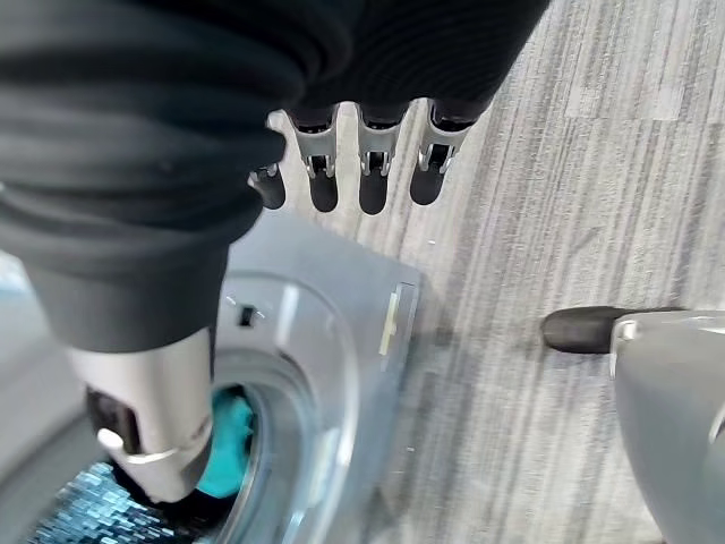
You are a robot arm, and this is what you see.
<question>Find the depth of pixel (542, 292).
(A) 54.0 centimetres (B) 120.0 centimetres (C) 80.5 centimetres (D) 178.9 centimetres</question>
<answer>(A)</answer>
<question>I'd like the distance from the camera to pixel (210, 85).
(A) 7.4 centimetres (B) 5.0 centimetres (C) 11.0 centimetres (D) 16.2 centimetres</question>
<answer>(B)</answer>
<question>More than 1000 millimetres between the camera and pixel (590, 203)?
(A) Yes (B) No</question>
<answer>(B)</answer>
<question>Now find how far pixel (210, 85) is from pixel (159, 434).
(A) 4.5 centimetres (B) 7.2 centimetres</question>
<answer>(B)</answer>
